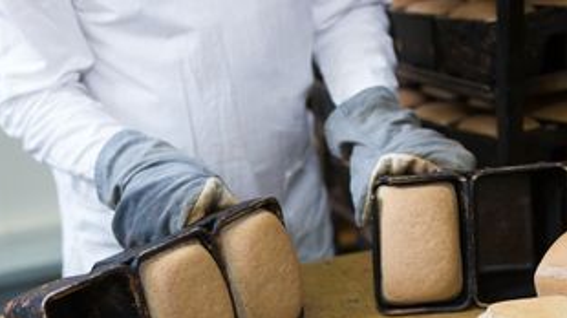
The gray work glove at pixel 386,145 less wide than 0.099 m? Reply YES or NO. NO
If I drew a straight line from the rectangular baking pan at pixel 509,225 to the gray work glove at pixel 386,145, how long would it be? about 0.18 m
